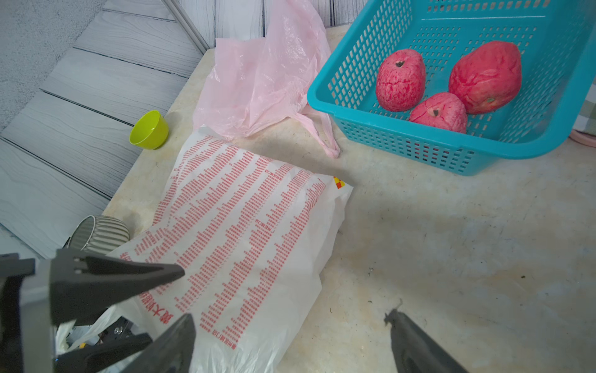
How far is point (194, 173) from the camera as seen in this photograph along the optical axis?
25.1 centimetres

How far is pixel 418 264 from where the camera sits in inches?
9.89

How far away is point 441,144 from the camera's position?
0.200 meters

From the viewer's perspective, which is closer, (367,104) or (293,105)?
(367,104)

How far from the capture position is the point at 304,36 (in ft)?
1.351

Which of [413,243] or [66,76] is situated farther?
[66,76]

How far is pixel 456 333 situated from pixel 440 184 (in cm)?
16.1

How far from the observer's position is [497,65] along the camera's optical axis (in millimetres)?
231

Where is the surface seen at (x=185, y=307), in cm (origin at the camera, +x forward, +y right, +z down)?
(17.0, -8.9, 8.4)

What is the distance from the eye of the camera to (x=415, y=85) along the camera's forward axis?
0.916ft

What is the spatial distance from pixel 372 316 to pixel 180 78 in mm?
854

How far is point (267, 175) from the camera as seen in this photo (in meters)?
0.254

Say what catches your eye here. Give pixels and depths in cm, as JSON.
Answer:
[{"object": "white plastic bag", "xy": [245, 226], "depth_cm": 22.3}]

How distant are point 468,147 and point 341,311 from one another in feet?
0.710

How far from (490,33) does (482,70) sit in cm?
15.8

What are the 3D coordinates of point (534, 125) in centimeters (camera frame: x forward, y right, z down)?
(20.0, 23.0, -6.4)

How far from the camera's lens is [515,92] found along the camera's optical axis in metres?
0.234
